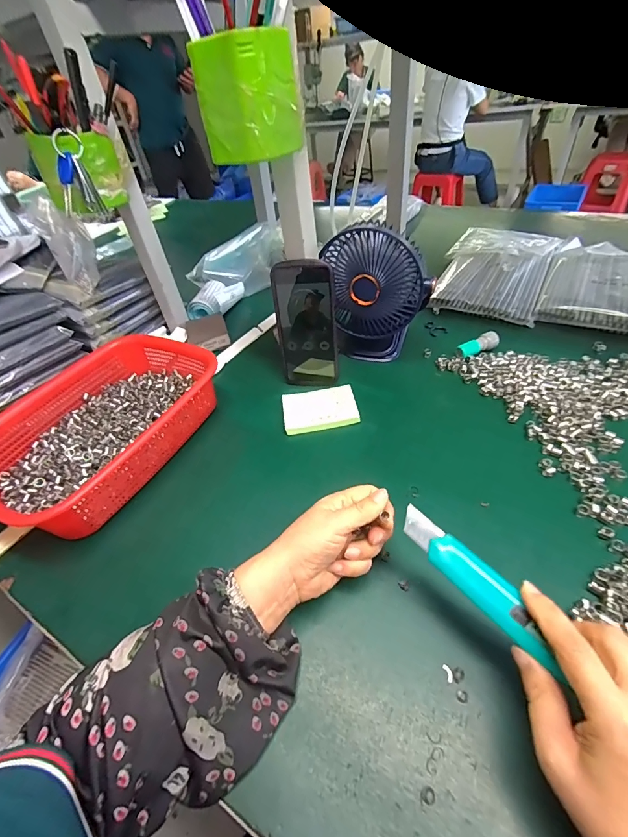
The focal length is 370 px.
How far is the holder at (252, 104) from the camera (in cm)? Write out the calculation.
Endpoints: (236, 28), (260, 162)
True size ≈ 12.0 cm
Apparent size = √((260 − 236)² + (162 − 28)²) = 136 px
Depth = focal length × true size / apparent size = 370 × 12.0 / 136 = 32.6 cm
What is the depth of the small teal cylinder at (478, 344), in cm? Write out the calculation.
Endpoints: (460, 355), (499, 336)
True size ≈ 6.3 cm
Apparent size = √((499 − 460)² + (355 − 336)²) = 43 px
Depth = focal length × true size / apparent size = 370 × 6.3 / 43 = 54.2 cm
